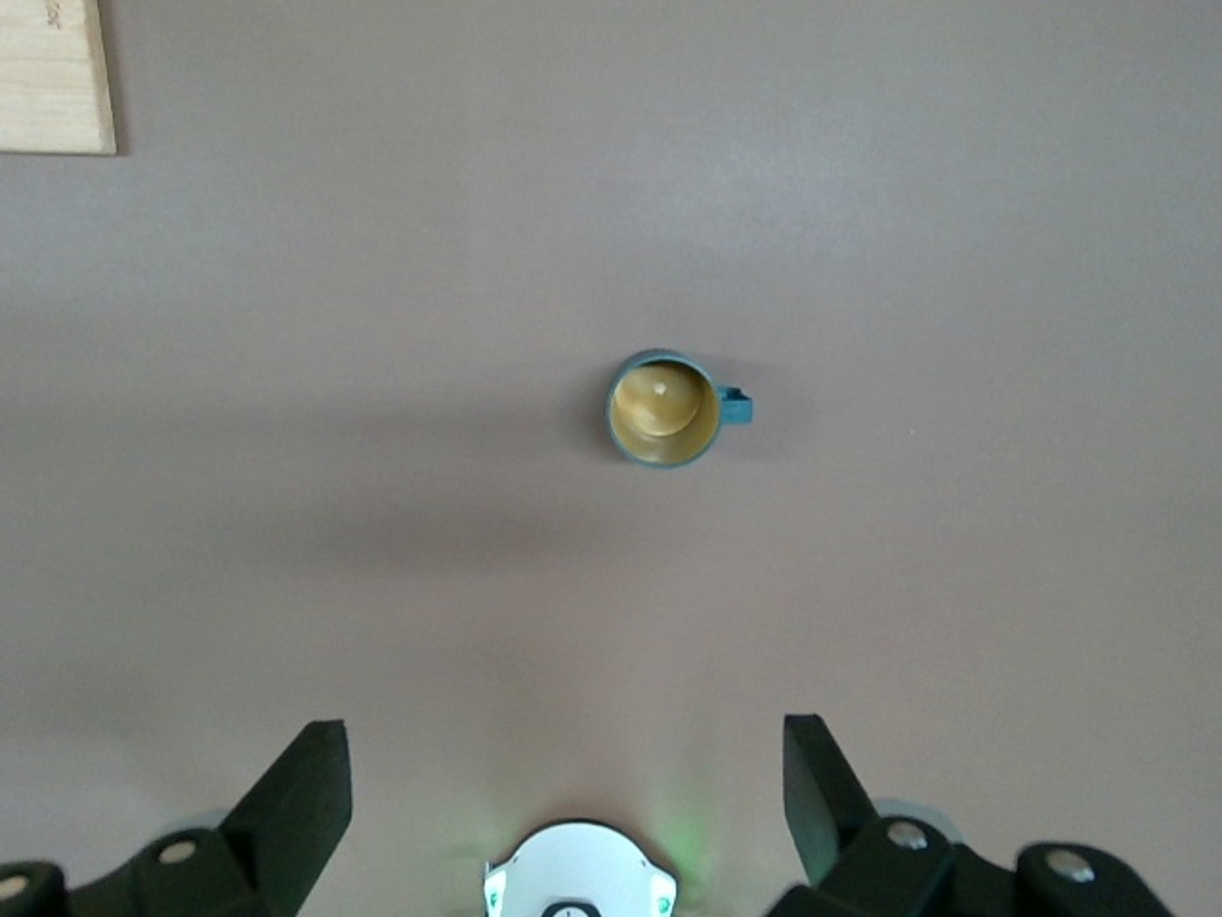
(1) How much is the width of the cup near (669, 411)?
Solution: Maybe 9.4 centimeters.
